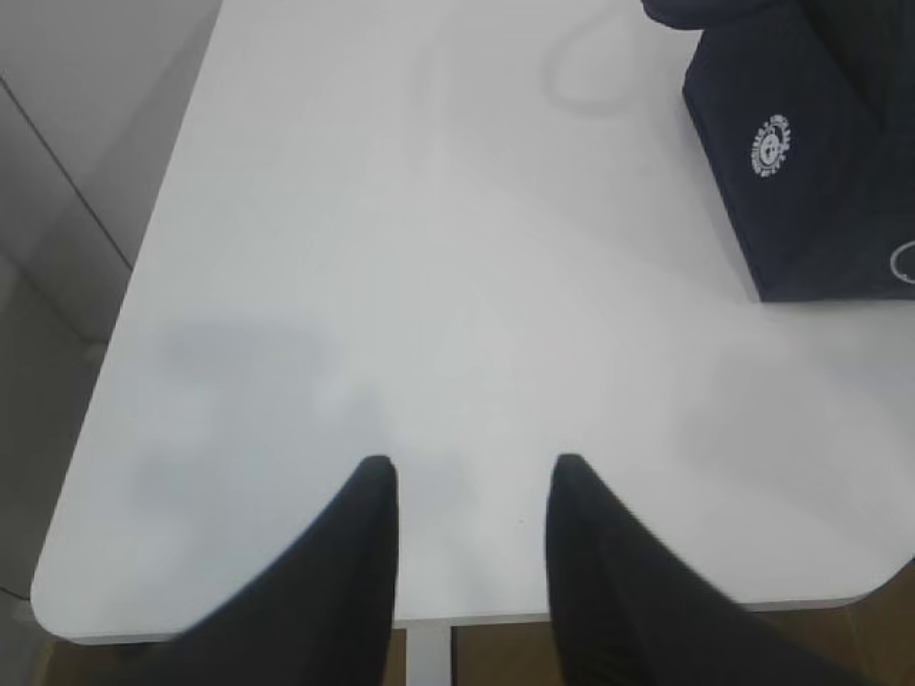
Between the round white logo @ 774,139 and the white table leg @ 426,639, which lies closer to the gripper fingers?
the white table leg

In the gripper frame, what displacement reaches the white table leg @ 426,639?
left by 19 millimeters, then down by 191 millimeters, then forward by 164 millimeters

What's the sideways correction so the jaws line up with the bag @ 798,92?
right by 177 millimeters

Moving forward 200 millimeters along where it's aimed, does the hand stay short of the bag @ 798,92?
yes

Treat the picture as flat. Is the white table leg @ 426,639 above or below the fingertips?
below

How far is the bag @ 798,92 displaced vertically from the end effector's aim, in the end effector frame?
up by 53 millimeters

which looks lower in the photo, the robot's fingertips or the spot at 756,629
the spot at 756,629

